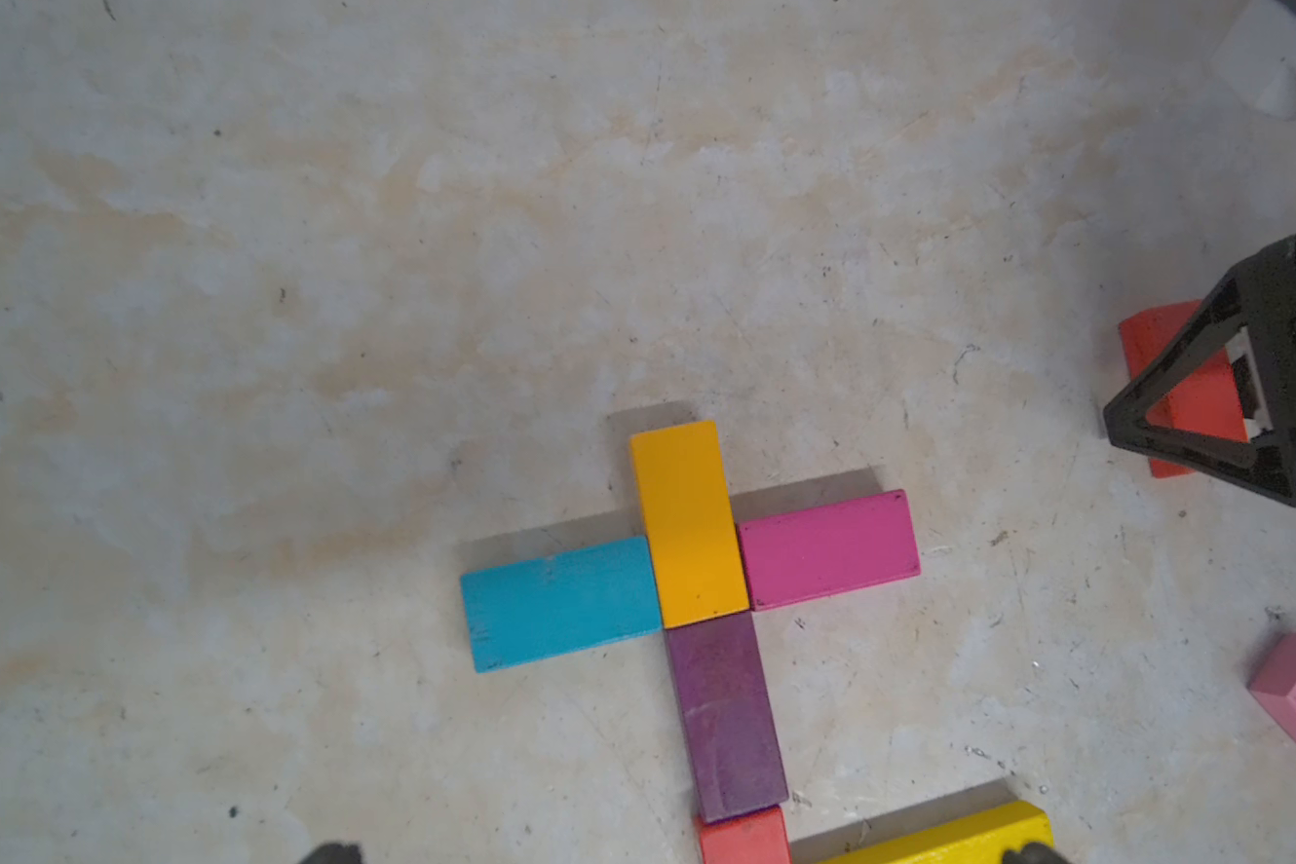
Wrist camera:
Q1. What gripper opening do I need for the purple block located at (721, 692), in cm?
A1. 2.8 centimeters

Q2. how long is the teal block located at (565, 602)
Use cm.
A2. 5.9 centimeters

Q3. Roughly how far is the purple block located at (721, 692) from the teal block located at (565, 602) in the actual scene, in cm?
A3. 5.6 centimeters

